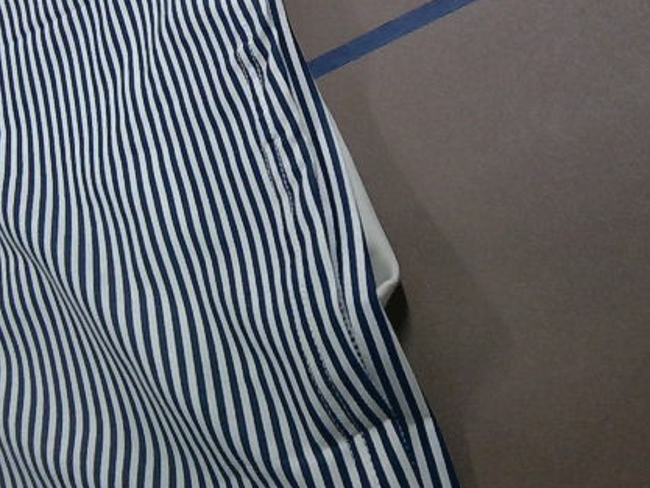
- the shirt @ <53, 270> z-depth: 33.0 centimeters.
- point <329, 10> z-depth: 32.8 centimeters.
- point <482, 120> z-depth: 28.8 centimeters.
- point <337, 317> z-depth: 26.3 centimeters.
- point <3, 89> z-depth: 38.6 centimeters.
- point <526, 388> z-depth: 25.8 centimeters.
